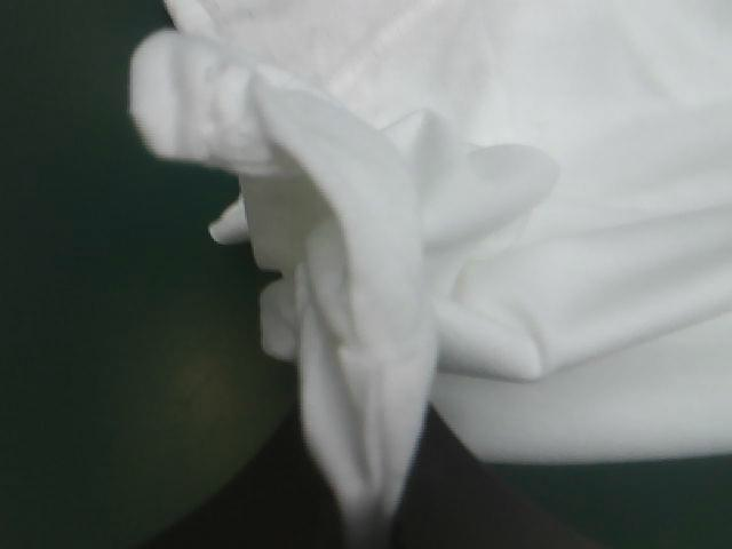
**In this image, is the point at 53,256 over 10 cm away from the camera? (Y/N)**
Y.

**the camera and the point at 39,304 more than 40 cm apart? (Y/N)**
N.

**The point at 326,504 is how far from the camera? No need to be exact.**
7 cm.

**Which is at less depth: the point at 302,458 or the point at 79,58?**
The point at 302,458.

**How much distance lies between the point at 53,256 and the point at 326,504, point to point? No need to be exact.**
23 cm.

**Give me the depth of the point at 55,192. No need to be exact.**
25 cm.

